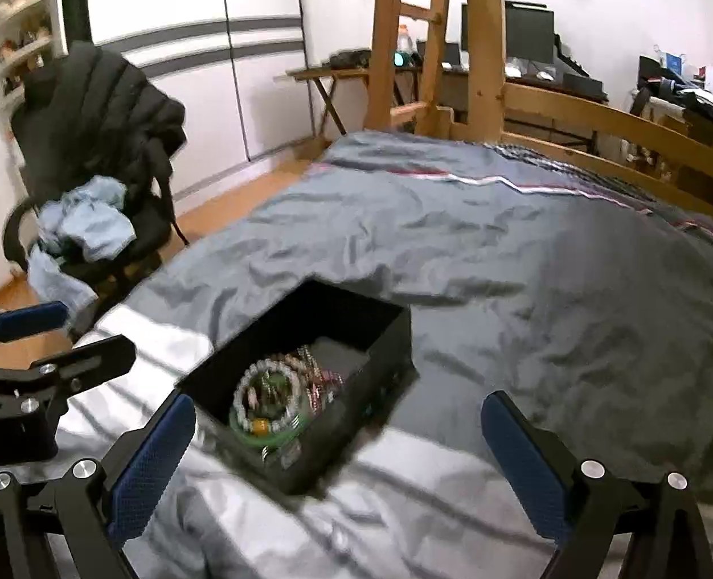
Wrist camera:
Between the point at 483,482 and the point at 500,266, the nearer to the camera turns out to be the point at 483,482.
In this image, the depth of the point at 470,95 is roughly 32 inches.
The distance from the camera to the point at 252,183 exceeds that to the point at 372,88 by 62 inches.
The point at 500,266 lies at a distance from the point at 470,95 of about 26 inches.
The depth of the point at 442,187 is 23 inches.
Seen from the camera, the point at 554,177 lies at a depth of 23 inches.
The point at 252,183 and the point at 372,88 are 69 inches apart.
